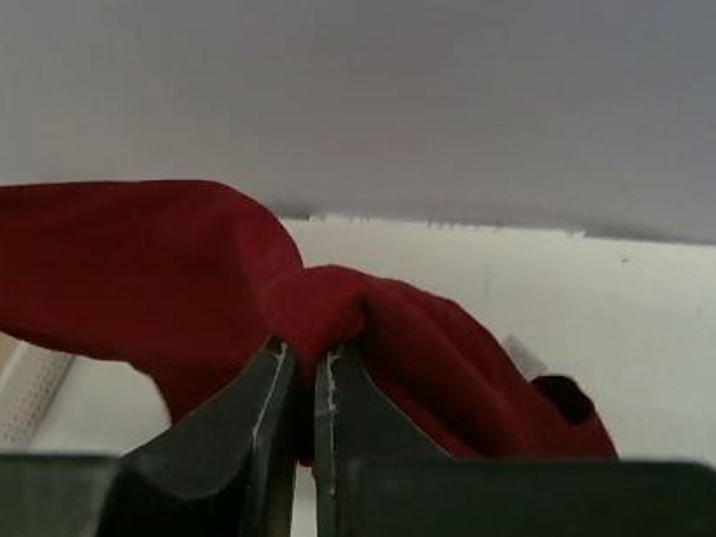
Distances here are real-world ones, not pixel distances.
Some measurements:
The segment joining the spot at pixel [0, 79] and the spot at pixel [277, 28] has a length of 38.3 cm.
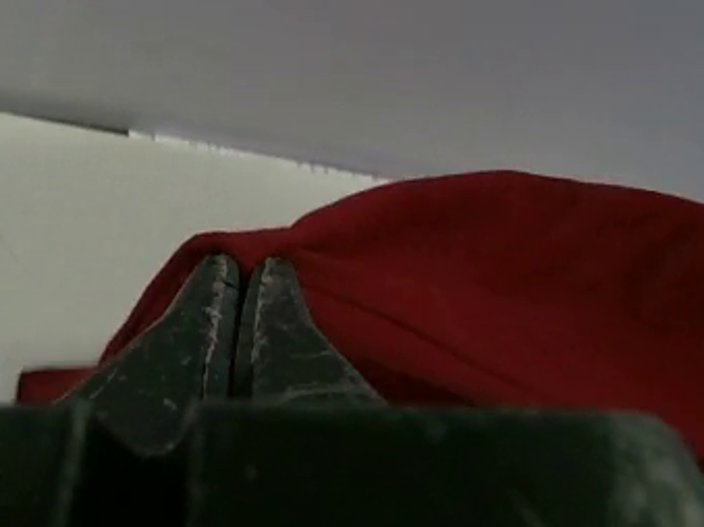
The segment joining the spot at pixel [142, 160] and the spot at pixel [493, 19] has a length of 29.4 cm.
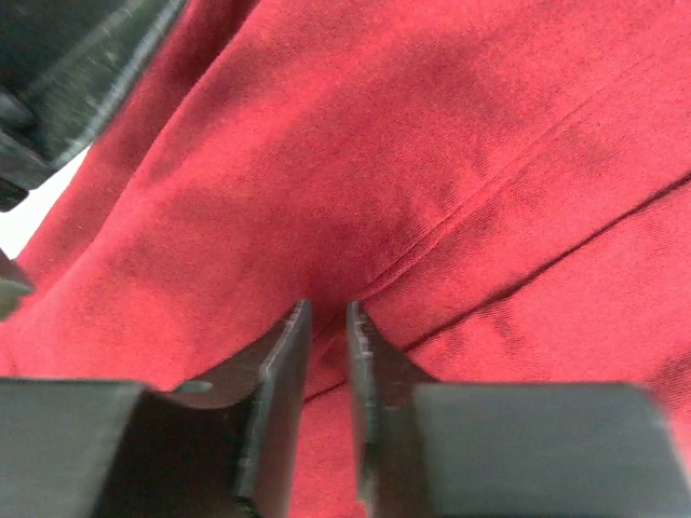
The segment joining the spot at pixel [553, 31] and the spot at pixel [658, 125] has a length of 3.9 cm.
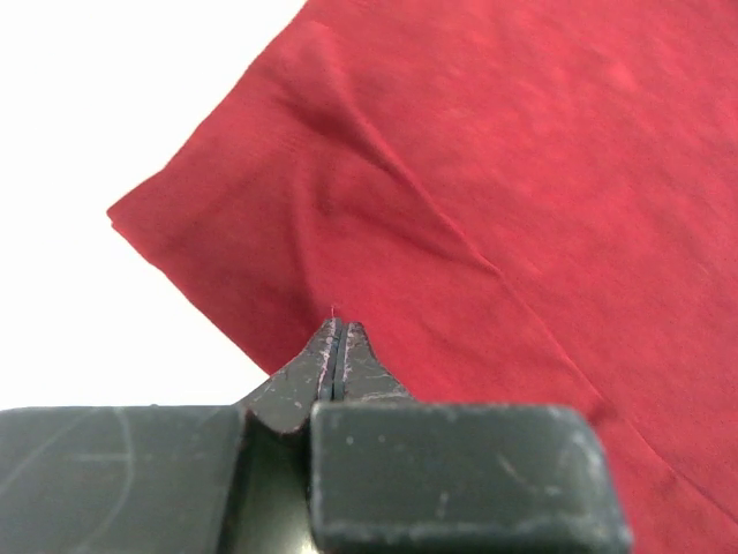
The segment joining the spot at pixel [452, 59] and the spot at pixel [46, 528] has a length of 19.2 cm.
